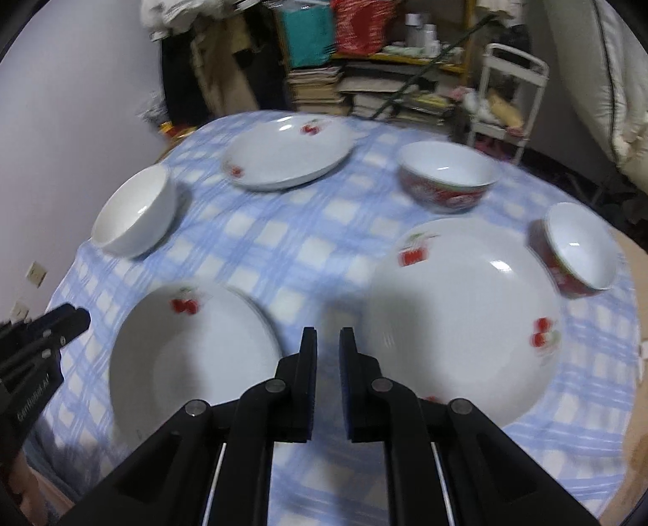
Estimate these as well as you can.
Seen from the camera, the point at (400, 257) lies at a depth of 223 mm.
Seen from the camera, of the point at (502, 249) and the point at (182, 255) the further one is the point at (182, 255).
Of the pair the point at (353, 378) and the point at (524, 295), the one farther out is the point at (524, 295).
